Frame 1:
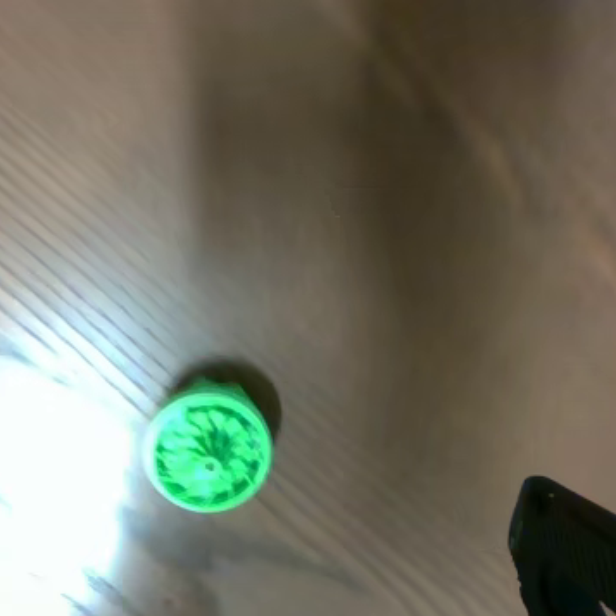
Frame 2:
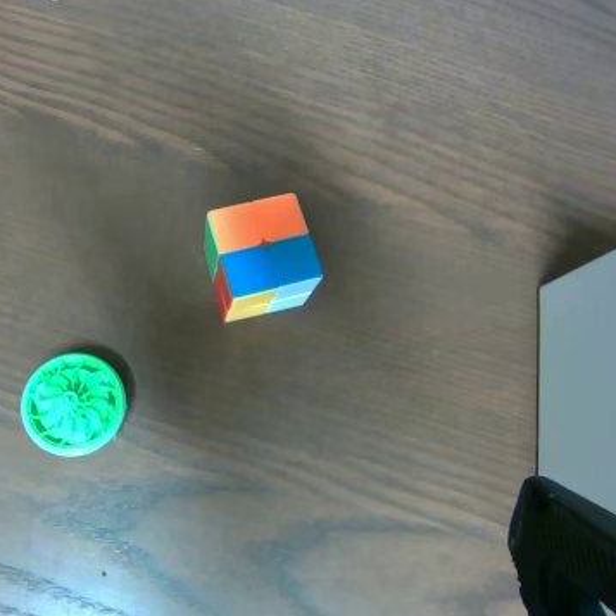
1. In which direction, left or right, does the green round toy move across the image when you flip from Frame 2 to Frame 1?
Right
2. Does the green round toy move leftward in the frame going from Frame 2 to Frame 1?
No
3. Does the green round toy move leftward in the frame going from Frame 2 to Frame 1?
No
